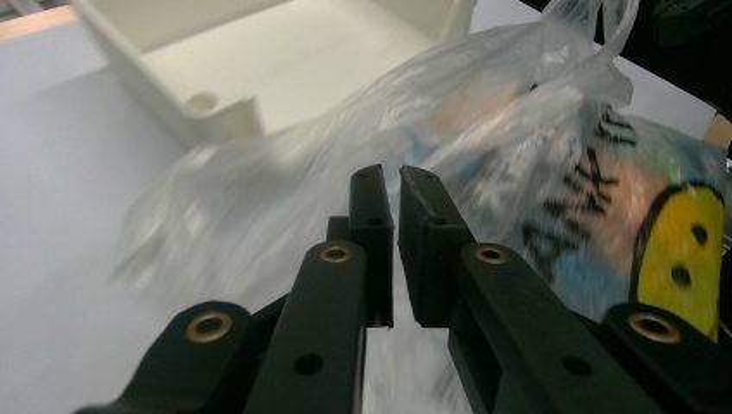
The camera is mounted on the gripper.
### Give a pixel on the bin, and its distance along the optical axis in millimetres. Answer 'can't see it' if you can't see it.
[214, 111], 200 mm

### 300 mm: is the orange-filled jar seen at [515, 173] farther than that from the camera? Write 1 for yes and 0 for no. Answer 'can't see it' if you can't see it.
can't see it

